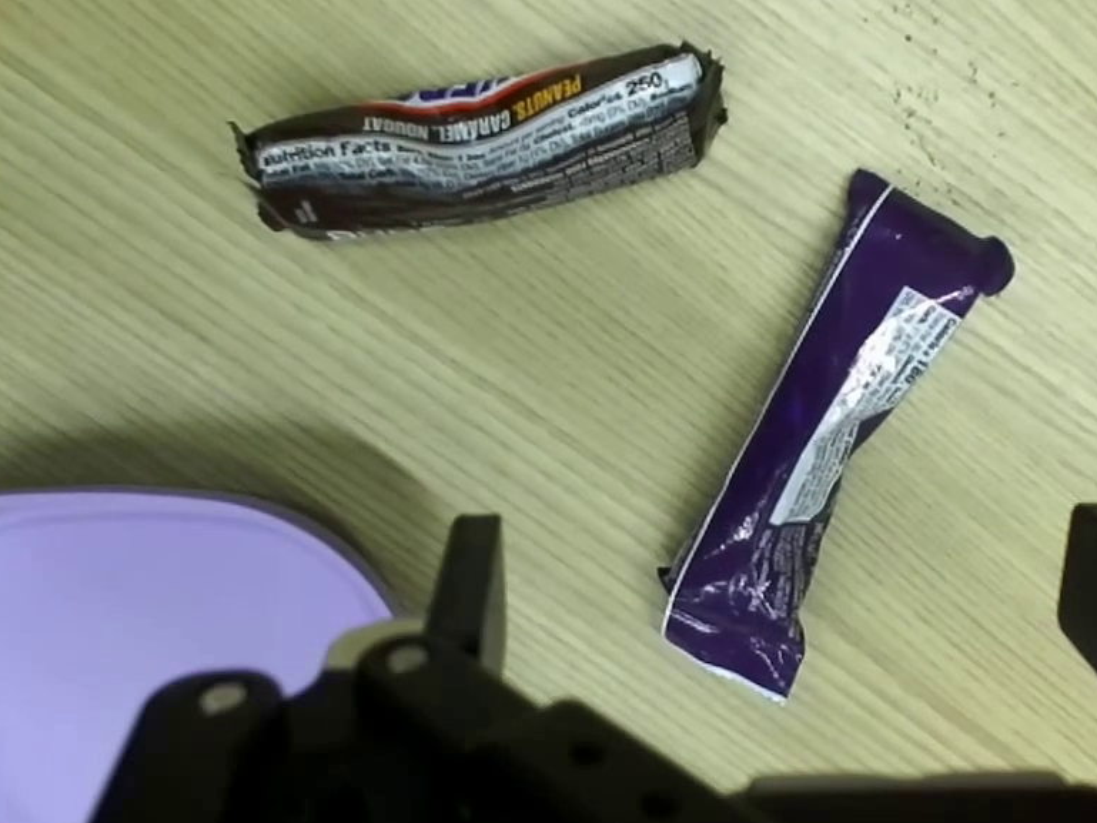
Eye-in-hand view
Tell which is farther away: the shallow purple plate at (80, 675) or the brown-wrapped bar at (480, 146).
shallow purple plate
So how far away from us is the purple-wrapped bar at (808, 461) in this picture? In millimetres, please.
276
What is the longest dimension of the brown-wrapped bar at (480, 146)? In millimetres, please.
121
